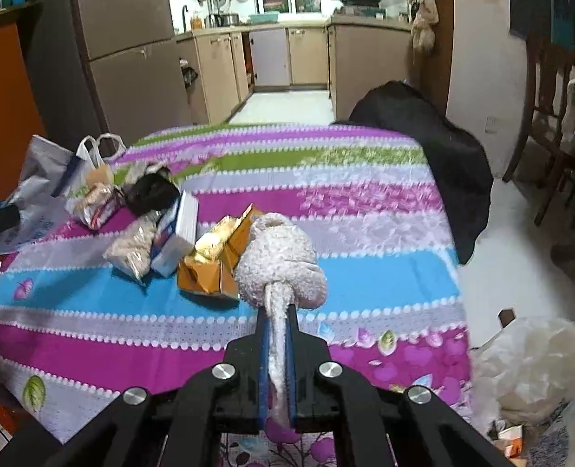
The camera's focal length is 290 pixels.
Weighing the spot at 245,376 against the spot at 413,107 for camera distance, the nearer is the spot at 245,376.
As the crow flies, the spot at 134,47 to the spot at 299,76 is 232.1 cm.
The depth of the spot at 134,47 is 79.3 cm.
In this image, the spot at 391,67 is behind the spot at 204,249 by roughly 111.7 cm.
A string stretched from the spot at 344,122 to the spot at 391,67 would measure 50.0 cm.
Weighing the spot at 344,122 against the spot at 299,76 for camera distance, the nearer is the spot at 344,122.
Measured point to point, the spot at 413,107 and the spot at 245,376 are 140.6 cm apart.
